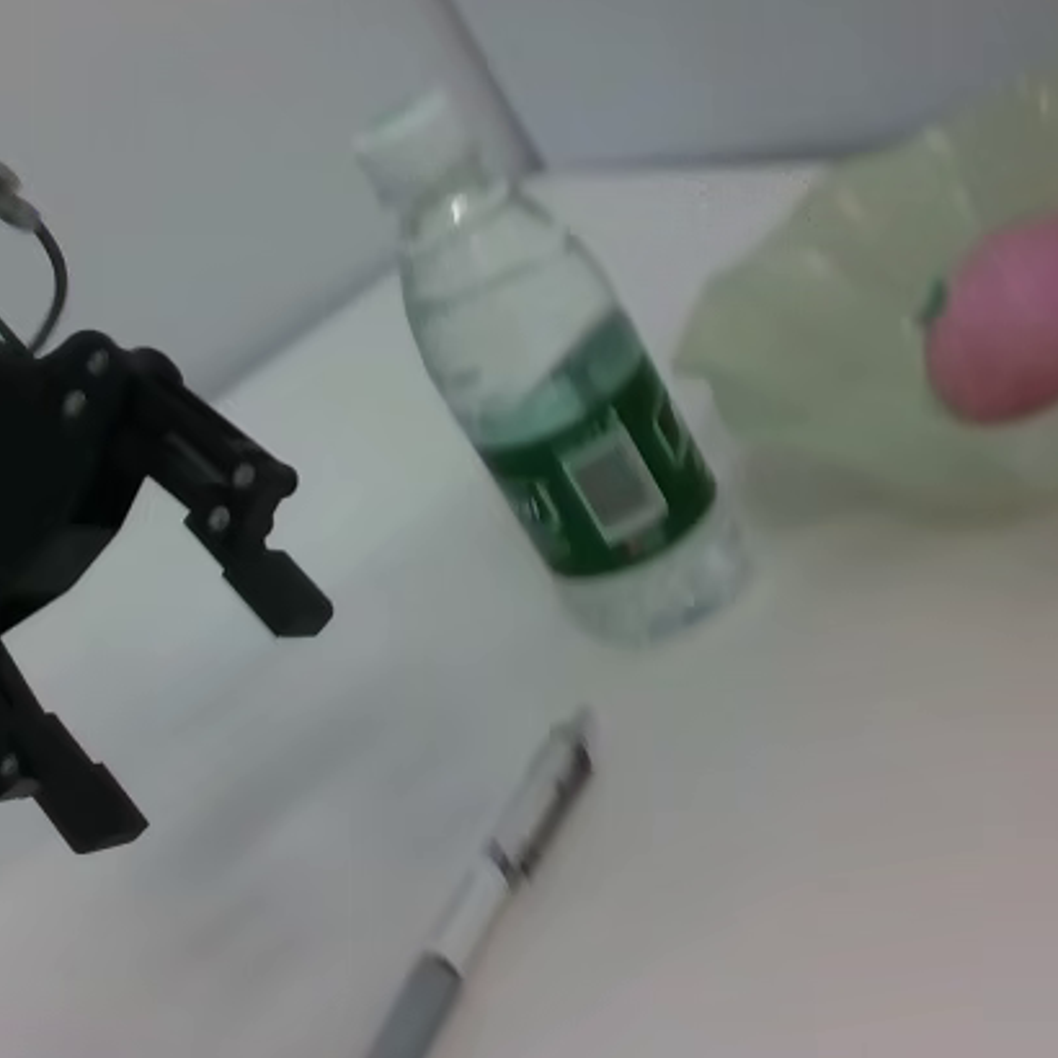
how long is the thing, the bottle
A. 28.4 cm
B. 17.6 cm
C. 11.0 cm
B.
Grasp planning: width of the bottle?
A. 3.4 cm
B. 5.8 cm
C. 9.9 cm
B.
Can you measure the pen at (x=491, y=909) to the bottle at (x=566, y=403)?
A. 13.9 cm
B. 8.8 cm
A.
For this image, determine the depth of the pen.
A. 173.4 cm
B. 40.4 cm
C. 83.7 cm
B.
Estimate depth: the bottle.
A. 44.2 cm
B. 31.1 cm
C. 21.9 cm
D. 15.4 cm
A.
